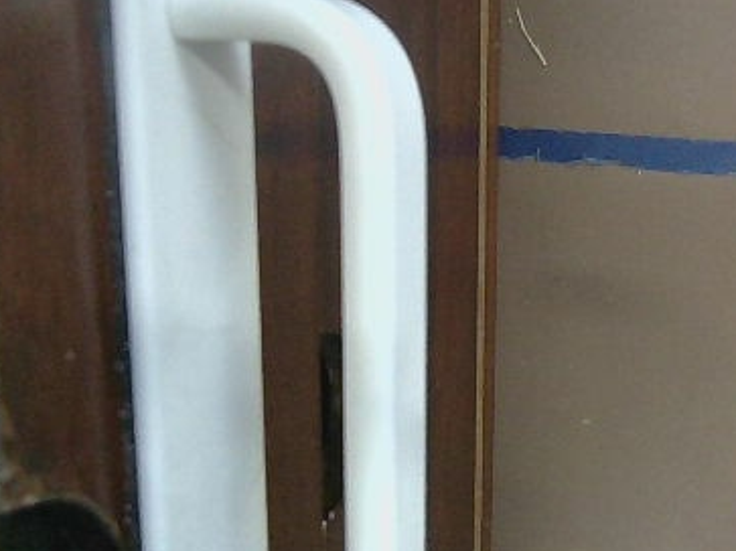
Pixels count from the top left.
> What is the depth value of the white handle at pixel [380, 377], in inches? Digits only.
4.9
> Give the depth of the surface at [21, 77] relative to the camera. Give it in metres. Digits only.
0.112
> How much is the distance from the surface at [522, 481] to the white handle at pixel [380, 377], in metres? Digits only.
0.189
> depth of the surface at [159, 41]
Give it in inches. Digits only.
5.0
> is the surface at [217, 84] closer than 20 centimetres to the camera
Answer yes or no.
yes
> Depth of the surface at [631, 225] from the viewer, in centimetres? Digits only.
26.9
